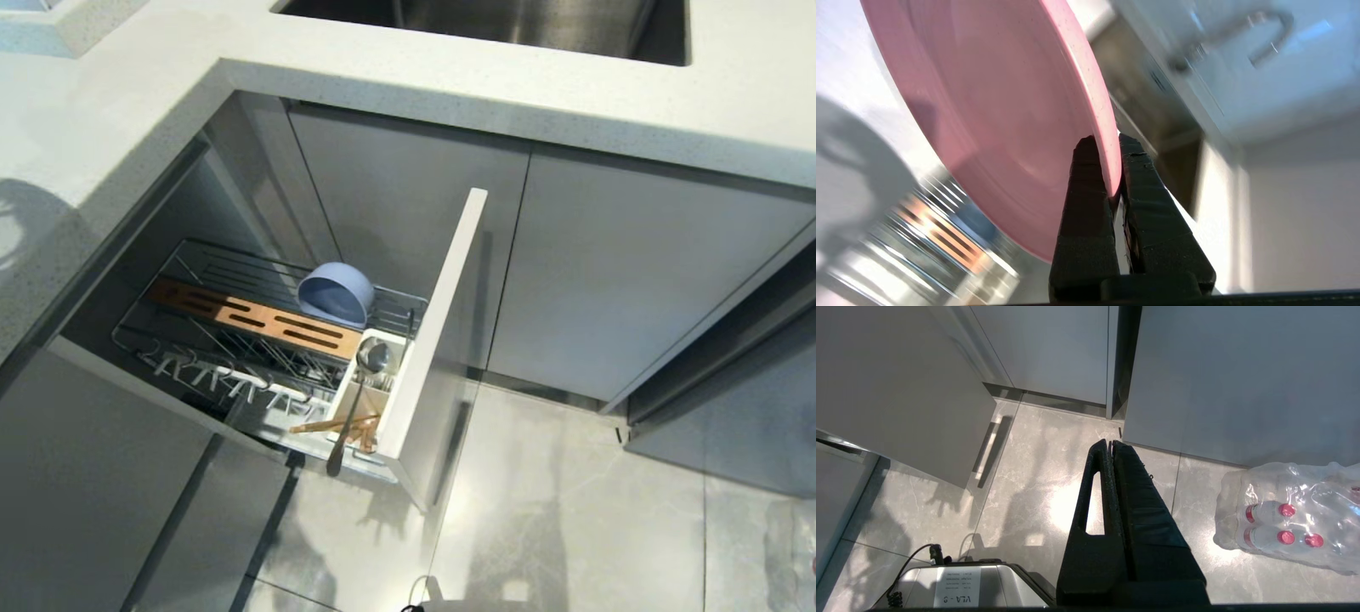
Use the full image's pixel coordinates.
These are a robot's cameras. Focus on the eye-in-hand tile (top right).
Question: How far from the camera would you say pixel x=1008, y=286 is?
Options: 34 centimetres | 56 centimetres | 92 centimetres | 151 centimetres
Answer: 56 centimetres

Question: depth from camera for pixel x=1015, y=287
Options: 23 centimetres | 88 centimetres | 36 centimetres | 56 centimetres
Answer: 56 centimetres

